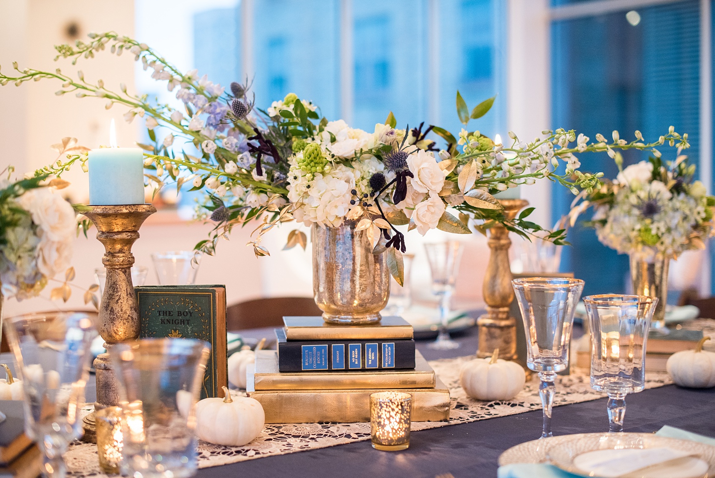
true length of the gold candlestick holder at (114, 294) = 0.3 m.
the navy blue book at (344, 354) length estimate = 0.2 m.
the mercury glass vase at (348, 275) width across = 0.1 m.
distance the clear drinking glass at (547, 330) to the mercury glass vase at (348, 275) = 0.3 m.
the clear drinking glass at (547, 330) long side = 0.2 m.
